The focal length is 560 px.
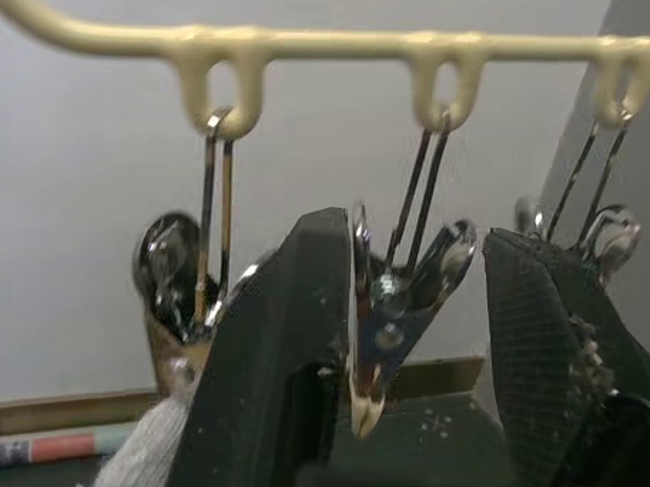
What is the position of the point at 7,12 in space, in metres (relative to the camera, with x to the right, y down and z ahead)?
(-0.071, -0.052, 0.128)

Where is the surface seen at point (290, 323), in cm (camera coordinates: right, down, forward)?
(-0.4, 0.9, 6.7)

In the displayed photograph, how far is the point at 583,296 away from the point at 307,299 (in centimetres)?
3.6

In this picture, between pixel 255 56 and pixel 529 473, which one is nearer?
pixel 529 473

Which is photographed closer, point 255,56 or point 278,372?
point 278,372

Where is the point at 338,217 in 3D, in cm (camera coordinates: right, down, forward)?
(0.2, -0.4, 9.3)

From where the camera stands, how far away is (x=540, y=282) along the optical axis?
0.077 m

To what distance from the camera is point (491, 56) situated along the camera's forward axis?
0.132 meters

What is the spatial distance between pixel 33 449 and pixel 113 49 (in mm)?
1008

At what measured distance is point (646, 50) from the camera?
13.3 centimetres

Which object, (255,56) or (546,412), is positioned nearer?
(546,412)

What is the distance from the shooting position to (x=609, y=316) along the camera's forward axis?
6.9 centimetres

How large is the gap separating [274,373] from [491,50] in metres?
0.102

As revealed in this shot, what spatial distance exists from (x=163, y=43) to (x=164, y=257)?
2.29 inches

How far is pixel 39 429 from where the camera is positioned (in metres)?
0.957

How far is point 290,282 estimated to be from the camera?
74 millimetres

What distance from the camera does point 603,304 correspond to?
71 mm

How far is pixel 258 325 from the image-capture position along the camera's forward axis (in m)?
0.069

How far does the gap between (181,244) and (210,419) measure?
3.41 inches

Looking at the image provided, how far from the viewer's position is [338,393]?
66mm

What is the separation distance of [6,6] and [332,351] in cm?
11.7
